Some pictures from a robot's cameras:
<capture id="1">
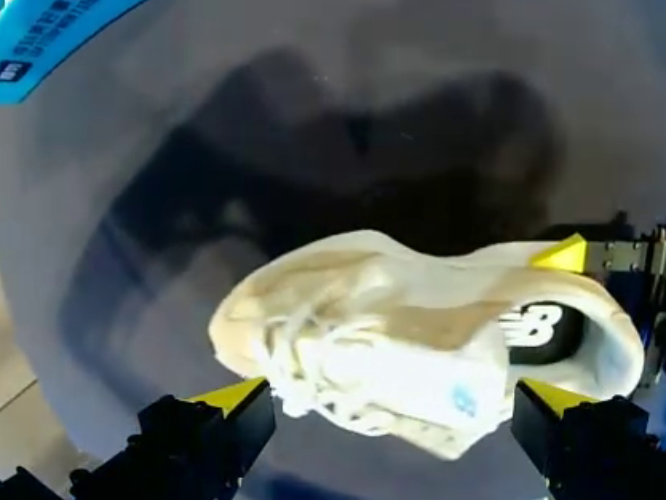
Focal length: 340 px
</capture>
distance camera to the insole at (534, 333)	0.20 metres.
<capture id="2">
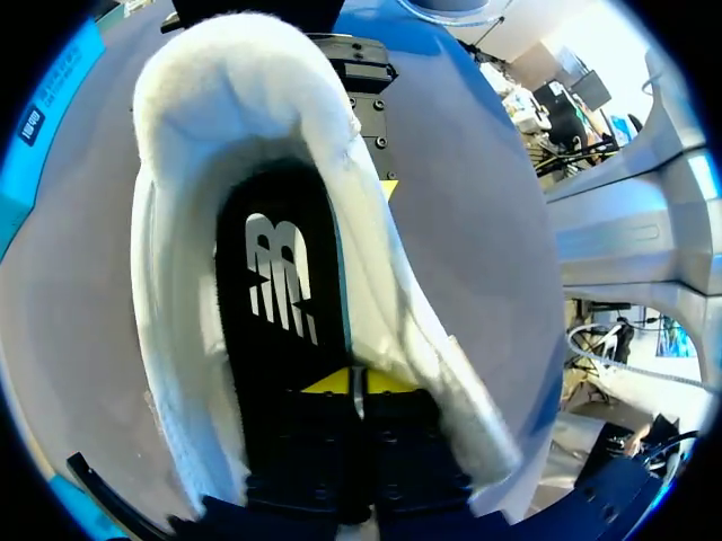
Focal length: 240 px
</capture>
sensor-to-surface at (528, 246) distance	0.20 metres.
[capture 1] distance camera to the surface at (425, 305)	0.16 metres.
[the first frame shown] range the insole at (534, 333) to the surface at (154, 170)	0.34 metres.
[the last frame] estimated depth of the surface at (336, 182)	0.08 metres.
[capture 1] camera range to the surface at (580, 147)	0.19 metres.
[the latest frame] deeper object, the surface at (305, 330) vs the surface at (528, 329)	The surface at (528, 329).
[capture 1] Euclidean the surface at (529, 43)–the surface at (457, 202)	0.14 metres.
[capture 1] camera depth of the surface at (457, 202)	0.23 metres.
